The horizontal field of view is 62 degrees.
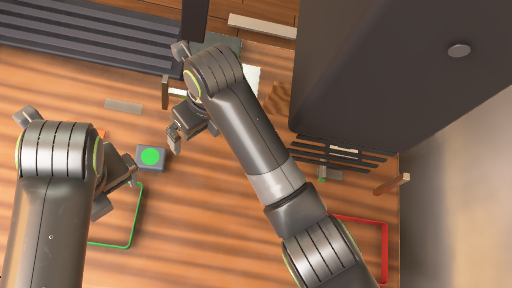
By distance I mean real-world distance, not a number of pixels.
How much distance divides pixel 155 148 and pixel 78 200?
1.592 ft

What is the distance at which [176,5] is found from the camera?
6.395 feet

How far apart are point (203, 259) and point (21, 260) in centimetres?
51.1

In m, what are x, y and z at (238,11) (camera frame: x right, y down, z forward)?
(-0.082, -0.618, 2.004)

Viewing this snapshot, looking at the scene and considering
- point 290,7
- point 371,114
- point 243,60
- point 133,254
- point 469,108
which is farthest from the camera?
point 290,7

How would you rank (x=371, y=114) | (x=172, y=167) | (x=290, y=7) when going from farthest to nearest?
(x=290, y=7) > (x=172, y=167) > (x=371, y=114)

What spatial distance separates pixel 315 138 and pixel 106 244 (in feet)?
1.419

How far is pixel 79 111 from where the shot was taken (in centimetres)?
90.3

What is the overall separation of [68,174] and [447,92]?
45.1cm

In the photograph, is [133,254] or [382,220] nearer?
[133,254]

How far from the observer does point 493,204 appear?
0.904 meters

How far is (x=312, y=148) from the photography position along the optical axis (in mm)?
762

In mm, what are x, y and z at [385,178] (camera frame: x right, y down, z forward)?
(298, 79, 987)

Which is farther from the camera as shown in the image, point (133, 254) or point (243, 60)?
point (243, 60)

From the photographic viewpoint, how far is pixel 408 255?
3.931 feet

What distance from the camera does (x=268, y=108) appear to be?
90.9 centimetres

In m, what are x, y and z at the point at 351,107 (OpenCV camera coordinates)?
(0.136, -0.052, 0.610)

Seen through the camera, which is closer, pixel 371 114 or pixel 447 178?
pixel 371 114

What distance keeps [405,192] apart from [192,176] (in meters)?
0.694

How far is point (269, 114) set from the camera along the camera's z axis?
986 mm

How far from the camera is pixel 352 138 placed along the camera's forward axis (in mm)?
708

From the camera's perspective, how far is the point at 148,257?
0.829m

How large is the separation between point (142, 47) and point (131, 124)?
0.172 metres
